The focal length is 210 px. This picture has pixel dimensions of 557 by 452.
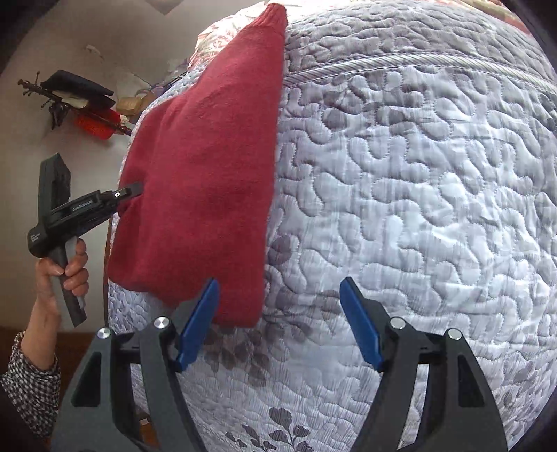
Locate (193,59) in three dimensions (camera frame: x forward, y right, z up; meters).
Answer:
(0.809, -0.467, 0.907)

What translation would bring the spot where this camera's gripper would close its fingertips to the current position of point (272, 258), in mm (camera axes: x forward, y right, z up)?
(50, -8, 11)

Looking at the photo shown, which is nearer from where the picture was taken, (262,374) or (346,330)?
(346,330)

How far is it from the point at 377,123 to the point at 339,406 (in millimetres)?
231

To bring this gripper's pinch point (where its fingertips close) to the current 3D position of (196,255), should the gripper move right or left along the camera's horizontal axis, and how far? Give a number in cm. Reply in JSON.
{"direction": "left", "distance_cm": 6.6}

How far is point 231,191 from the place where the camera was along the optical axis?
152 mm

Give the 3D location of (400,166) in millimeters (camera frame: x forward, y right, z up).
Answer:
(134, 89, 45)

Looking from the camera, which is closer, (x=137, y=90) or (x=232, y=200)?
(x=232, y=200)

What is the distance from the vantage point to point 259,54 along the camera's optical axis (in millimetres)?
159

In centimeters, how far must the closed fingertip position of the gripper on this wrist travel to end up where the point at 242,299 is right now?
3.9

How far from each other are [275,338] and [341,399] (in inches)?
3.14

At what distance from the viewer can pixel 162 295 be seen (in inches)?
6.96

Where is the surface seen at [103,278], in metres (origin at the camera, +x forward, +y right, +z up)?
(1.590, -1.810, -0.515)

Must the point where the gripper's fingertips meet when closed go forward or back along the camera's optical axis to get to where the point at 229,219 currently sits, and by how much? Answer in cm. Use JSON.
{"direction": "forward", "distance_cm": 2.4}

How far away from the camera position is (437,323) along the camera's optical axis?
100 millimetres

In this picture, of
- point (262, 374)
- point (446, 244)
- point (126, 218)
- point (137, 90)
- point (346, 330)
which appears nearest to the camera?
point (446, 244)

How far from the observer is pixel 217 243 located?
0.15 metres

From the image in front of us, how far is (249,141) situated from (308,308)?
137 mm

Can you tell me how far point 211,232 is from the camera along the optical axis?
6.05 inches

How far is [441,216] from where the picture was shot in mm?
108

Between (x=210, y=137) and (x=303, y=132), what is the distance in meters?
0.08

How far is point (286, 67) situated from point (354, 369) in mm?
290

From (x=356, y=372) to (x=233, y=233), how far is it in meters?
0.14

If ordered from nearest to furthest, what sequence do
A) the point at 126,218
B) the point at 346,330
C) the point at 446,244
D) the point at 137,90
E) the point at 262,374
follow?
the point at 446,244
the point at 346,330
the point at 262,374
the point at 126,218
the point at 137,90

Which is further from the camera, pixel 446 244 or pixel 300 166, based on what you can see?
pixel 300 166

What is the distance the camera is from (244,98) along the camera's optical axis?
15.4 cm

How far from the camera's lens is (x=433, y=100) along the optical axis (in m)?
0.11
